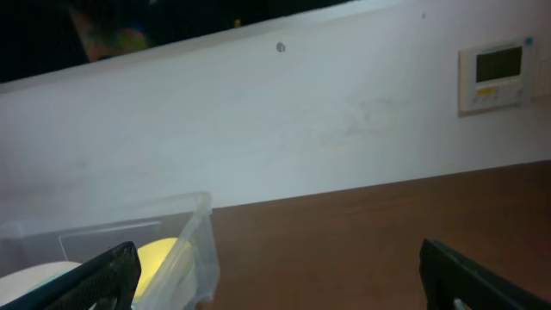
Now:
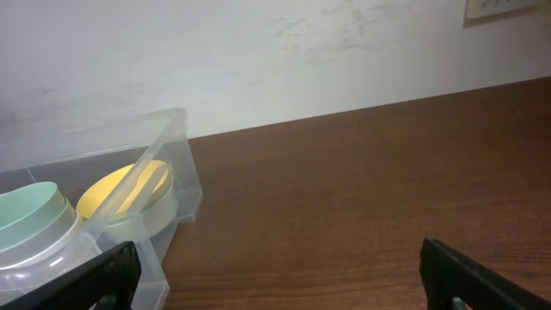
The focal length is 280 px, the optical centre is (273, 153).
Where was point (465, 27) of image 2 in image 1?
[459, 117]
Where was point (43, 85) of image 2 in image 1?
[80, 157]
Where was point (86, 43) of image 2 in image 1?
[123, 123]
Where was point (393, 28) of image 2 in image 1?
[395, 117]
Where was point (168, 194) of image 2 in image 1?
[190, 274]
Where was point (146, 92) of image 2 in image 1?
[171, 165]
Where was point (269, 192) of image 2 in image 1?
[283, 272]
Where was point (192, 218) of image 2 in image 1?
[210, 297]
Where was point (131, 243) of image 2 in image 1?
on the gripper
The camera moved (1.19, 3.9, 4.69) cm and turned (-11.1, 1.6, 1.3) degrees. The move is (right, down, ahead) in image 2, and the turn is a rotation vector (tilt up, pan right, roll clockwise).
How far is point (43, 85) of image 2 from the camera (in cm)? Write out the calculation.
Match in image 1: (80, 157)
Lens distortion: small
Corrected for the turn = (80, 157) rotated by (11.1, -1.6, -1.3) degrees = (65, 106)
Parallax in x = 65 - 43 = 22 px
Pixels from centre = 65 - 273 = -208 px
Depth = (focal length · move right - pixels from centre · move ahead) / parallax = (280 · 1.19 - (-208) · 4.69) / 22 = (333.2 - (-975.52)) / 22 = 1308.72 / 22 = 59.5 cm
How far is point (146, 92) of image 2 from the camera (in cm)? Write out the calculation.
Match in image 1: (171, 165)
Lens distortion: small
Corrected for the turn = (171, 165) rotated by (11.1, -1.6, -1.3) degrees = (161, 113)
Parallax in y = 113 - 92 = 21 px
Pixels from centre = 113 - 153 = -40 px
Depth = (focal length · move down - pixels from centre · move ahead) / parallax = (280 · 3.9 - (-40) · 4.69) / 21 = (1092 - (-187.6)) / 21 = 1279.6 / 21 = 60.9 cm
